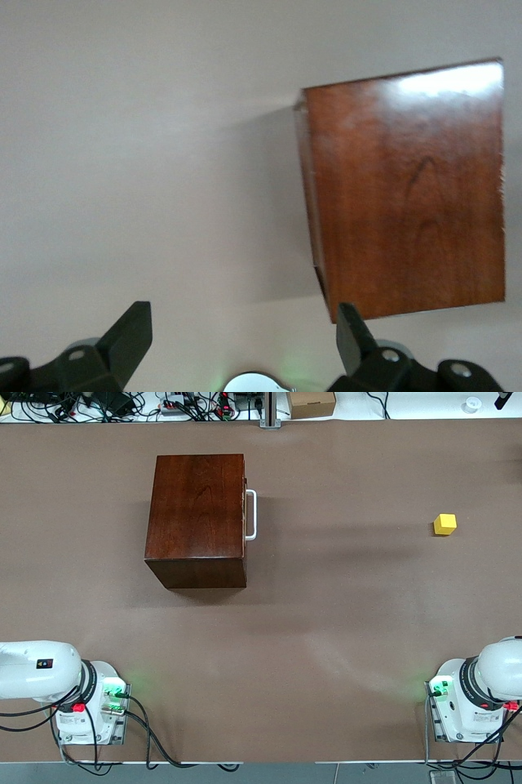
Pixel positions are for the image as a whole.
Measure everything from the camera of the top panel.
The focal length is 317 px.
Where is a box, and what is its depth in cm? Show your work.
Location: (408, 187)
Edges: (396, 75), (427, 310)
Size in the image = √((427 - 396)² + (310 - 75)²) = 237 px
Actual size ≈ 33.8 cm
Depth = focal length × actual size / size in the image = 317 × 33.8 / 237 = 45.2 cm
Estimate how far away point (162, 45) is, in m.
0.612
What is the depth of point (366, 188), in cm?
43.6
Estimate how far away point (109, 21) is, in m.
0.608
